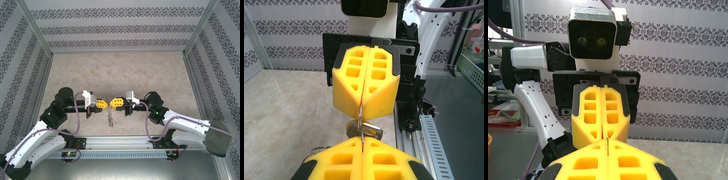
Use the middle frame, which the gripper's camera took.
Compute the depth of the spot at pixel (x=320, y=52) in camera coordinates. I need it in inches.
31 inches
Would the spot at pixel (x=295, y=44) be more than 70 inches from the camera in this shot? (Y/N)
N
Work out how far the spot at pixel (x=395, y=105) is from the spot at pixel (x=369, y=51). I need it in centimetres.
45 centimetres
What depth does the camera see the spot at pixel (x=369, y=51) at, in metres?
0.13 metres
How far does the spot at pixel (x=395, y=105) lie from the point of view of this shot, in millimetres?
554 millimetres
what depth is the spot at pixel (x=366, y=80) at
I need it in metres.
0.10 metres
